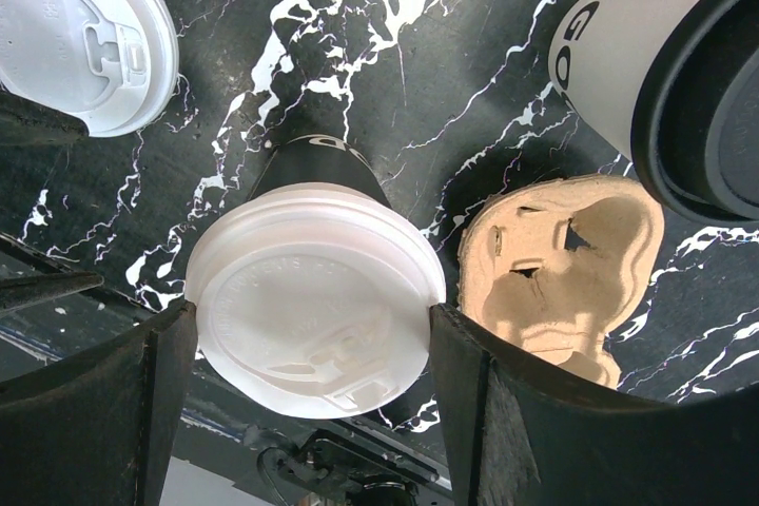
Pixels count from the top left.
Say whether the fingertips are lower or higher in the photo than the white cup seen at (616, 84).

lower

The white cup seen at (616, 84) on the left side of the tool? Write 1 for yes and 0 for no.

0

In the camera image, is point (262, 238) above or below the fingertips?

above

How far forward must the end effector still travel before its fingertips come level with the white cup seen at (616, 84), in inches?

2.6 inches

